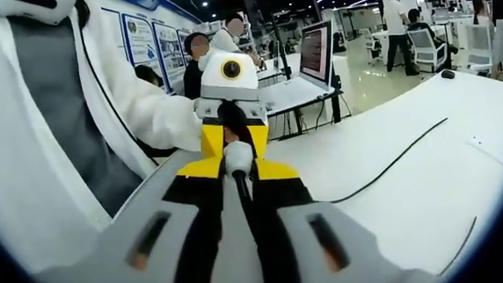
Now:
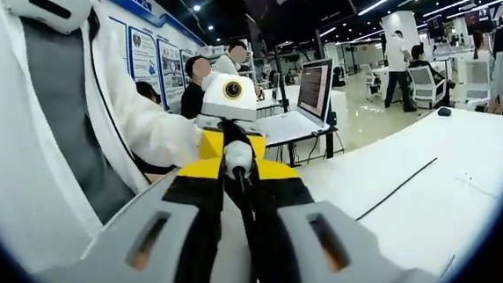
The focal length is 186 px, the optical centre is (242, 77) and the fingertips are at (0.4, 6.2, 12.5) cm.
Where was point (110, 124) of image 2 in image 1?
[110, 110]
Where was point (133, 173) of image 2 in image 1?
[137, 157]
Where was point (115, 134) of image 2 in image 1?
[116, 119]
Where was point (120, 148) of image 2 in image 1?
[122, 134]
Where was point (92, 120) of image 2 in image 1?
[91, 108]
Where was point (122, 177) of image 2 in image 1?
[127, 163]
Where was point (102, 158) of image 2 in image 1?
[104, 146]
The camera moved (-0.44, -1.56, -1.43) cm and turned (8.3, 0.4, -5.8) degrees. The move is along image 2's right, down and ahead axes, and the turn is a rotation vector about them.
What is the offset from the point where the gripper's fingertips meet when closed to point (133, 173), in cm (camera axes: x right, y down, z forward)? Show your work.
Match in image 1: (137, 157)
Lens distortion: too large to triangulate
Depth ~ 24.5 cm
Right of the camera ~ -18.6 cm
Down from the camera ~ 16.4 cm
From the fingertips = (right, down, depth) - fingertips = (-18.6, 16.4, 24.5) - (0.4, 6.2, 12.5) = (-19.0, 10.2, 12.0) cm
If I closed now, would that point be between the fingertips? no
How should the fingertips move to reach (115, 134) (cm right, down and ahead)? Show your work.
Match in image 1: (116, 119)
Lens distortion: too large to triangulate
Depth ~ 24.7 cm
Right of the camera ~ -21.1 cm
Down from the camera ~ 9.5 cm
From the fingertips = (right, down, depth) - fingertips = (-21.1, 9.5, 24.7) - (0.4, 6.2, 12.5) = (-21.5, 3.3, 12.2) cm
If I closed now, would that point be between the fingertips? no
